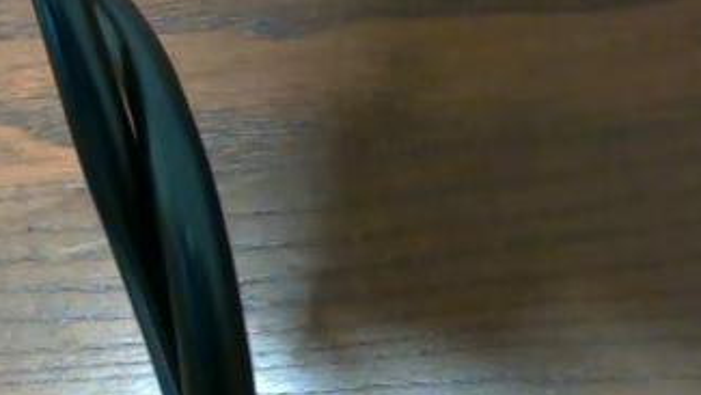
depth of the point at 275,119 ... 4.6 inches
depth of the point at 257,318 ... 4.7 inches
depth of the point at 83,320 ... 4.8 inches
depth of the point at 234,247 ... 4.7 inches
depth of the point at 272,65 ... 4.6 inches
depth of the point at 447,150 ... 4.6 inches
